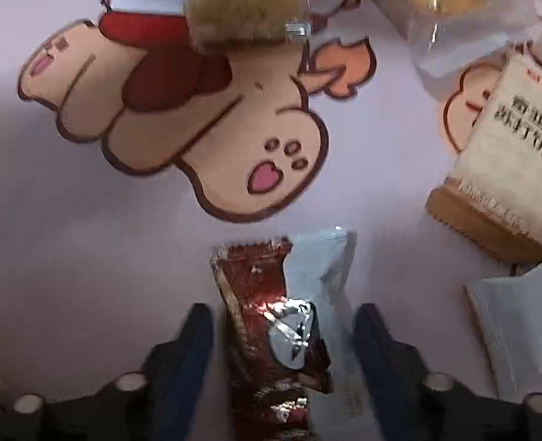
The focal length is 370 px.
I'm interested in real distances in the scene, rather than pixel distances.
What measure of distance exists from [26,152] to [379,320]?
19.3 cm

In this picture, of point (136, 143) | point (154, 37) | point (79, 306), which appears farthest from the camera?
point (154, 37)

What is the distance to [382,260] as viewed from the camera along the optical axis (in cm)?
14.1

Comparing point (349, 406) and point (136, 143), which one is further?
point (136, 143)

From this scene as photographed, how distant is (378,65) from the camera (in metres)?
0.17

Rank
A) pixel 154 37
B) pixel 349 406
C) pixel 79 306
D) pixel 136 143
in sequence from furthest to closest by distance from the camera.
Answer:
pixel 154 37 → pixel 136 143 → pixel 79 306 → pixel 349 406

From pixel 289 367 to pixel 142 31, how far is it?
0.643 feet

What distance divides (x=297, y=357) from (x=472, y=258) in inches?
3.36

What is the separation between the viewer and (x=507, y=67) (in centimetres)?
15.6

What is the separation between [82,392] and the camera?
130 millimetres

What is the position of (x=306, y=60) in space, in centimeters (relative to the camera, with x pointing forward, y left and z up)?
(17.2, -1.8, 8.2)

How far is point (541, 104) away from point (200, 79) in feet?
0.59

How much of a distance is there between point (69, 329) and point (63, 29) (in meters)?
0.20

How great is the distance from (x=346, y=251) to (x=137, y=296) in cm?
8.7

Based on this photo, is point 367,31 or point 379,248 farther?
point 367,31

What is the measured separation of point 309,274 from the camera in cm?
13.1

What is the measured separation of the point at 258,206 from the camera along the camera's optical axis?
150mm

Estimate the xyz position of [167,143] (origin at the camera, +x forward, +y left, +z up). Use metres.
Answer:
(0.161, 0.048, 0.035)

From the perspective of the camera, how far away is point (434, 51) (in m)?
0.15

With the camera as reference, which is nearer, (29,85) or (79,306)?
(79,306)

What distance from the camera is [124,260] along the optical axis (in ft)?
0.48

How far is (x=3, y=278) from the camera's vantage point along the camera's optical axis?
0.479 feet

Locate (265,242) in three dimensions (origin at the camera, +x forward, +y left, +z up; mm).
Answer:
(140, 2, -8)
